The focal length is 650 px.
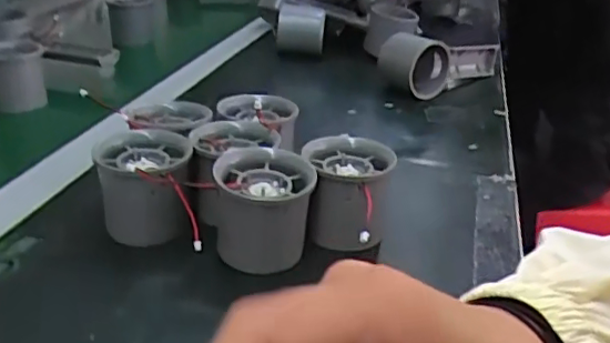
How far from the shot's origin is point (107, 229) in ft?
1.256

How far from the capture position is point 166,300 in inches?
13.23

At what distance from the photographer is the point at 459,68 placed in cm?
70.3

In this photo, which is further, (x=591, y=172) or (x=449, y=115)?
(x=591, y=172)

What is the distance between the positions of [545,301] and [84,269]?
0.804ft

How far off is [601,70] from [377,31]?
1.203ft

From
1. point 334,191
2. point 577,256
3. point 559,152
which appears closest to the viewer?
point 577,256

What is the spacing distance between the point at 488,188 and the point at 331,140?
5.49 inches

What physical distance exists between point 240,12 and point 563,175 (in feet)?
1.890

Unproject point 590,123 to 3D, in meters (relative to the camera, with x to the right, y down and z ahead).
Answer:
(0.420, -0.070, 0.947)

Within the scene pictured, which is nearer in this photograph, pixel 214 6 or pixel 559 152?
pixel 559 152

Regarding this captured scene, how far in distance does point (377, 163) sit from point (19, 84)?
1.152ft

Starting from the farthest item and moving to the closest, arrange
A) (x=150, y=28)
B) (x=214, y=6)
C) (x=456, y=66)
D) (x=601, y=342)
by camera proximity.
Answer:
(x=214, y=6)
(x=150, y=28)
(x=456, y=66)
(x=601, y=342)

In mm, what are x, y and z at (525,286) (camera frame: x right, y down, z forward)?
(82, 43, 239)

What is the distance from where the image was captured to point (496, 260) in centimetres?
38.9

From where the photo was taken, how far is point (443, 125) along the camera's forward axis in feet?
1.930

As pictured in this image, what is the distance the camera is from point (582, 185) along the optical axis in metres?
1.008

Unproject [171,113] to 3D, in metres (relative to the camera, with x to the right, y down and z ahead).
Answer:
(-0.091, -0.039, 0.442)

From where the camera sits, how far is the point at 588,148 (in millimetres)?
974

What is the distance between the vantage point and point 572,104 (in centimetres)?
91.5

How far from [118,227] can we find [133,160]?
41 millimetres

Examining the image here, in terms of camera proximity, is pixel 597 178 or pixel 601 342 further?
pixel 597 178

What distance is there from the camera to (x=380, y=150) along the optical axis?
40.3 cm
